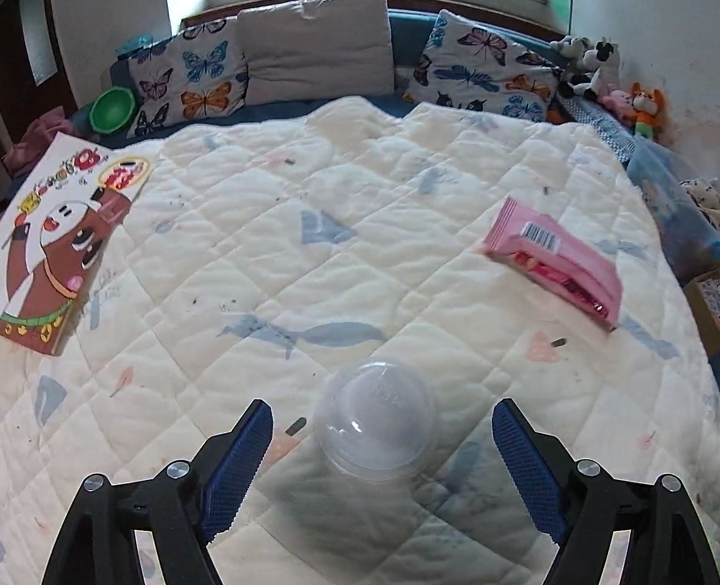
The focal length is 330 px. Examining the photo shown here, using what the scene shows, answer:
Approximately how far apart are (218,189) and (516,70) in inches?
52.80

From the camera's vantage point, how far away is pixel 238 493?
78mm

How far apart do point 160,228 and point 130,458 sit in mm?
199

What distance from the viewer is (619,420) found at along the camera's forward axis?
0.162 m

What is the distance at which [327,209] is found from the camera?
265mm

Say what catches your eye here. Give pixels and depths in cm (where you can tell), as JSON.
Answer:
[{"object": "picture book", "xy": [52, 242]}, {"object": "green bowl", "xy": [111, 110]}, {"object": "pink snack packet", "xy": [556, 258], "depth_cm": 20.5}, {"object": "white quilt", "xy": [328, 253], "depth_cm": 23.8}, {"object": "clear plastic dome lid", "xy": [375, 420]}]

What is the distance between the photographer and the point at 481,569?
118mm

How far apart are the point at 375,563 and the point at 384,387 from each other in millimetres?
101

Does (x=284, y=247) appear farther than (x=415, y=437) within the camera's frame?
Yes

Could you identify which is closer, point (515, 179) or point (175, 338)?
point (175, 338)

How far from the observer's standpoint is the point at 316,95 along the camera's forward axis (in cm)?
112.6

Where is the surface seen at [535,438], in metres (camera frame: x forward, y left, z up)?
(0.082, -0.053, -0.044)

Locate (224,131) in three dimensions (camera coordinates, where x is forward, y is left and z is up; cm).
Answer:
(35.4, 17.3, 20.6)

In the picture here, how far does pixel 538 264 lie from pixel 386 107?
3.731 ft

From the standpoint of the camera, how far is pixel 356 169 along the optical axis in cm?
29.6

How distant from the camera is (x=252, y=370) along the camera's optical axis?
18.7cm

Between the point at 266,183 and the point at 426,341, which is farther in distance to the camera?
the point at 266,183

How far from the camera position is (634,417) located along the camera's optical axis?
6.37 inches
